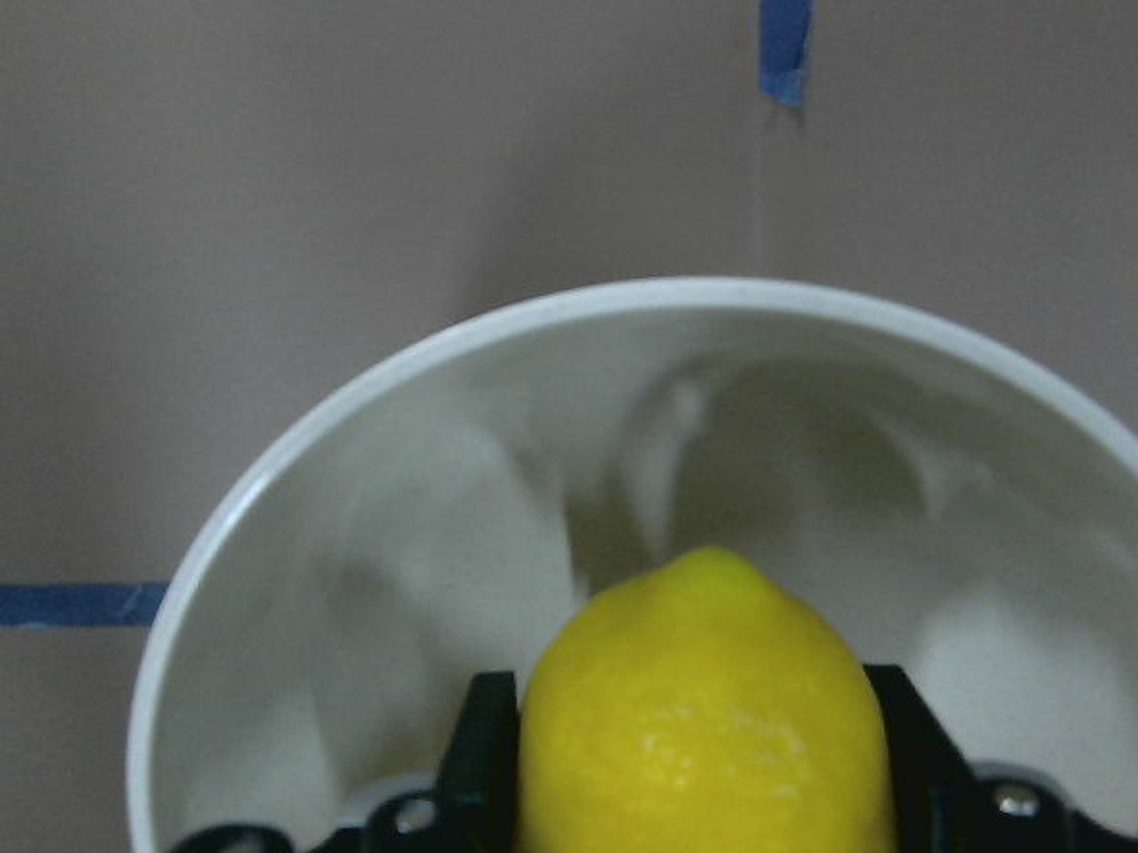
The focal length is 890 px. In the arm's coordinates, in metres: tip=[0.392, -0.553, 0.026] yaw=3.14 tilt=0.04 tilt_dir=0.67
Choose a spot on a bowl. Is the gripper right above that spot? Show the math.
Bowl: at (992, 540)
Going straight down, the gripper lands at: (680, 649)
Error right in the picture ≈ 0.063 m
Error up in the picture ≈ 0.024 m
Picture right, in the arm's axes = (cos(yaw), sin(yaw)) = (cos(3.14), sin(3.14)) = (-1.000, 0.002)
Picture up, in the arm's axes = (-sin(yaw), cos(yaw)) = (-0.002, -1.000)
Move = error right × picture right + error up × picture up = 0.063 × (-1.000, 0.002) + 0.024 × (-0.002, -1.000) = (-0.063, -0.024) m
Target = tip + move = (0.392, -0.553) + (-0.063, -0.024) = (0.329, -0.577) m
Distance to move = √((-0.063)² + (-0.024)²) = 0.067 m
Lined up (within 0.02 m)? 0.067 ≥ 0.02, so no
